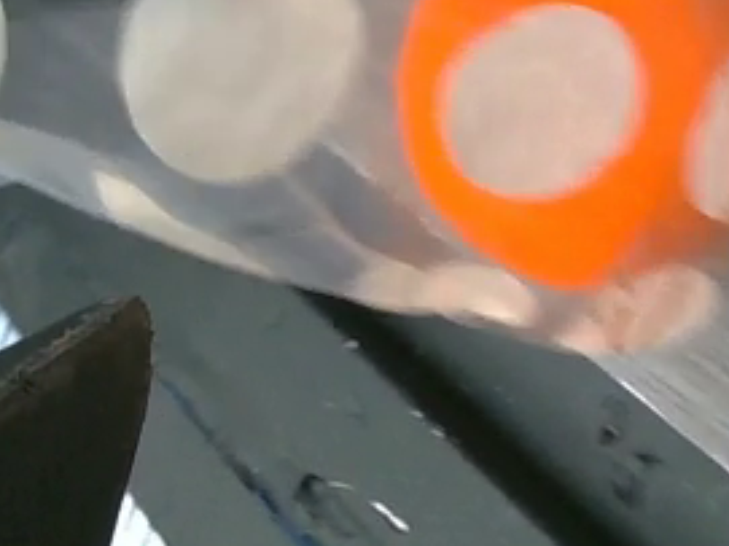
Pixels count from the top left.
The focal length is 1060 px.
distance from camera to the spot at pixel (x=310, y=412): 0.306 metres.
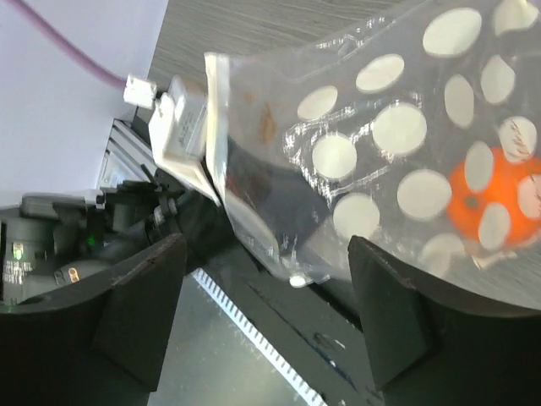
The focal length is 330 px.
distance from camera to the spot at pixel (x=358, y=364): 0.370 metres.
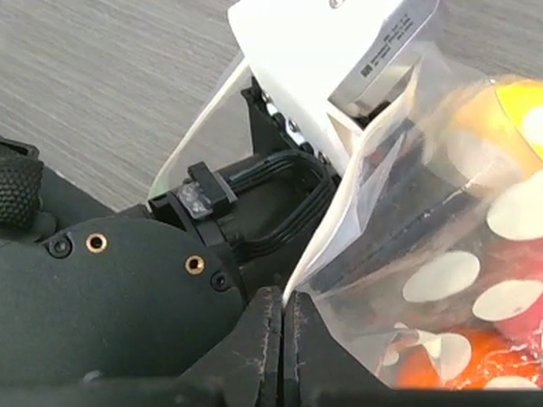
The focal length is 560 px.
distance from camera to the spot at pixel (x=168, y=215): 0.154 metres.
